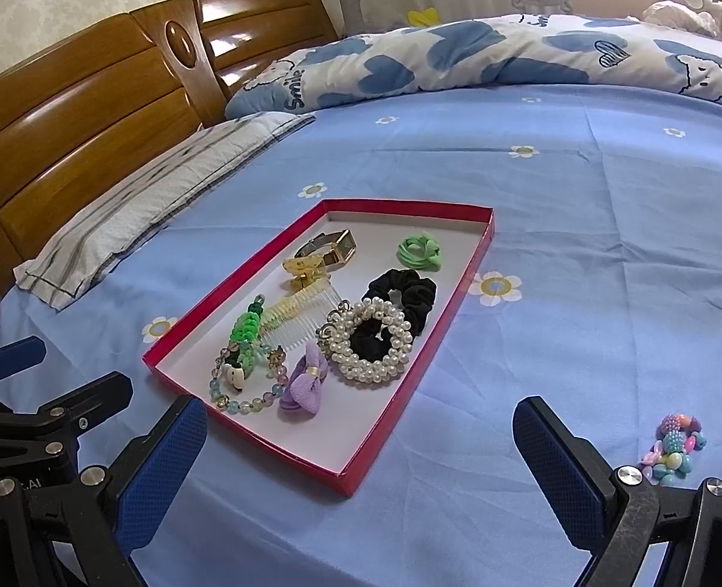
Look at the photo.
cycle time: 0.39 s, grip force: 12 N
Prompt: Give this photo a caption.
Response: A robot gripper hovers over a bed where hair accessories and jewelry sit in a shallow box.

Prompt: For the log: distance between the purple bow at (305, 380) and the black scrunchie at (407, 293)? In centimeters, please. Just the number.
Response: 10.2

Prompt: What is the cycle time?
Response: 0.39 s

Prompt: Less than 60 centimeters from the camera: is that where the pearl scrunchie at (374, 338) is?
Response: Yep.

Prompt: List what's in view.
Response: Bed, headboard, shallow box, scrunchies, purple bow, comb, beaded bracelets, watch-like item, green hair tie, gripper jaws

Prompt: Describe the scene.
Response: A shallow red-edged box of hair accessories and bracelets sits on a blue bedsheet with daisy prints. A wooden headboard, a striped cloth or pillow and a rolled patterned quilt are behind it. Black and blue gripper jaws frame the view, and a colorful beaded item lies on the sheet to the right.

